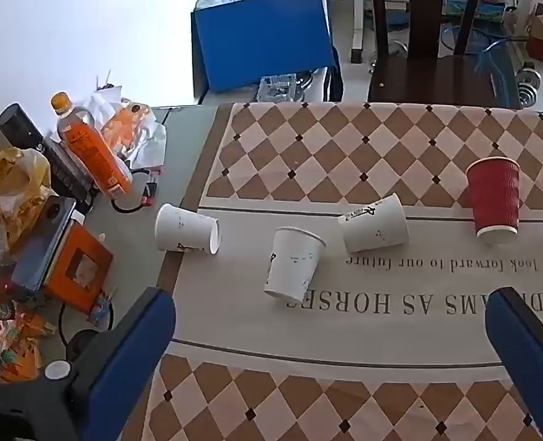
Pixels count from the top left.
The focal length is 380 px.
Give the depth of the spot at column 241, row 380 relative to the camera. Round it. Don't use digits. forty-nine centimetres
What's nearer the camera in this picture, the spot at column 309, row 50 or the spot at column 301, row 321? the spot at column 301, row 321
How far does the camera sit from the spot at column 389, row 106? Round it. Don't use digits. sixty-nine centimetres
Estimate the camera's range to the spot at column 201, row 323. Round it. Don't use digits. fifty-four centimetres
